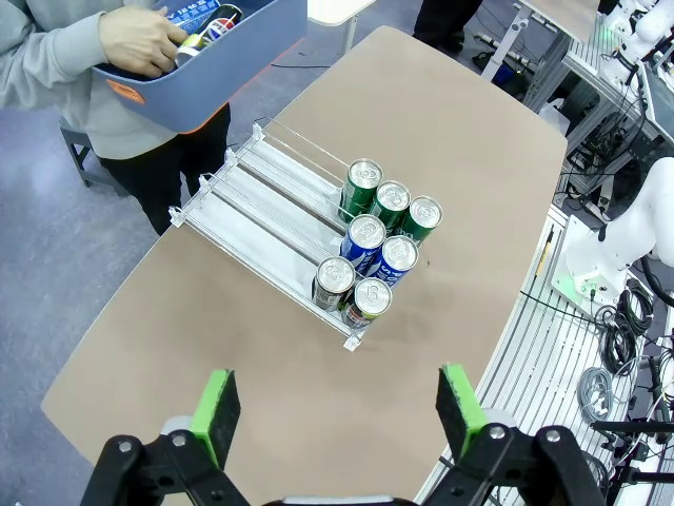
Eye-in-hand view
Could you tell me how far apart the surface at (618, 269) and the dispenser @ (263, 194) really are (mm)? Leave out the unit.
Answer:
827
I'm trying to figure out if the dispenser @ (263, 194) or the tan table @ (453, 127) is closer to the camera. Which?
Answer:
dispenser
Report the depth value at the surface at (418, 188). Give it in mm. Leave out the unit.
Answer:
721
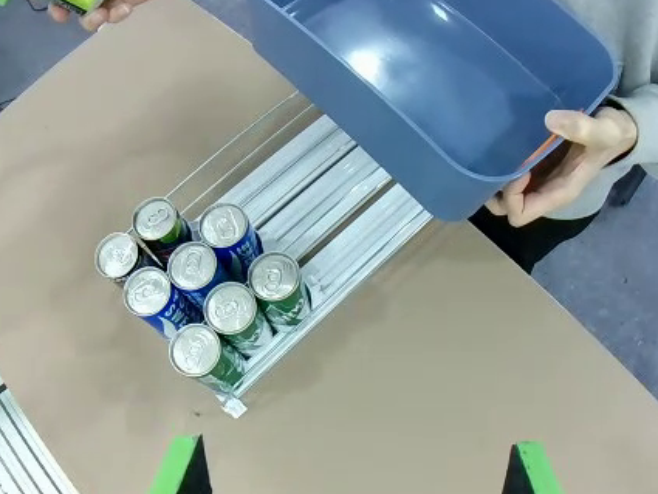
Could you tell me how far apart the lanes @ (318, 183) and the surface at (553, 19) really are (mm)? Leave out the unit.
Answer:
378
I'm trying to figure out if the surface at (25, 61) or the lanes @ (318, 183) is closer to the camera. Which?
Answer:
lanes @ (318, 183)
Report the depth value at the surface at (282, 304). Give it in mm. Leave out the unit.
Answer:
541
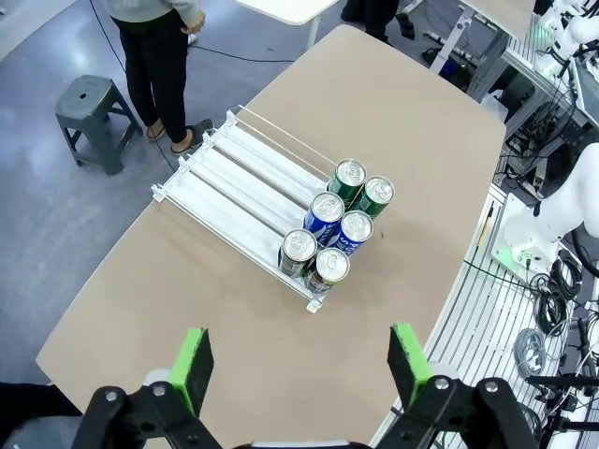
Could you tell me how far apart the dispenser @ (240, 179) and the grey stool @ (89, 107) really are (mm)? Leave out the unit.
Answer:
1059
I'm trying to figure out if the dispenser @ (240, 179) or the grey stool @ (89, 107) is closer to the camera. Which?
Answer:
dispenser
Report the depth value at the surface at (539, 330). Give it in mm. Leave out the unit.
Answer:
771
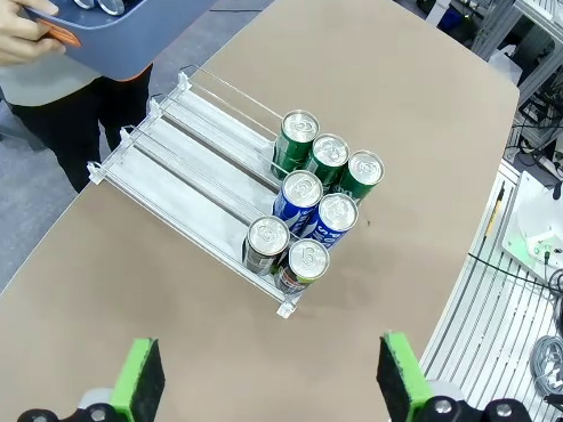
Could you tell me how far apart the dispenser @ (178, 156) and the blue bin @ (166, 18) really are (mm)? Leave out the unit.
Answer:
263
I'm trying to figure out if the dispenser @ (178, 156) or the blue bin @ (166, 18) is closer to the camera. Which?
Answer:
blue bin
Report the depth value at the surface at (39, 100). Give it in mm. Leave out the unit.
Answer:
662
